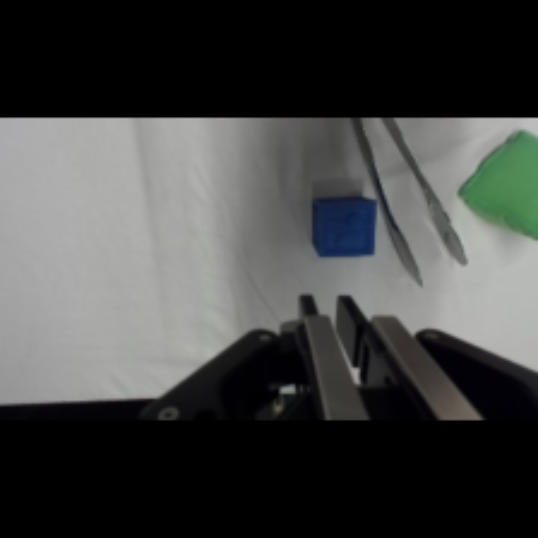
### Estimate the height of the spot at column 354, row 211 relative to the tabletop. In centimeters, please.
4.7

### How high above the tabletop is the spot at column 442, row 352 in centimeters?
25.4

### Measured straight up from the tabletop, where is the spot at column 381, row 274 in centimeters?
0.0

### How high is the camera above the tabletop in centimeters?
34.3

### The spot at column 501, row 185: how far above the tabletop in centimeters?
1.8

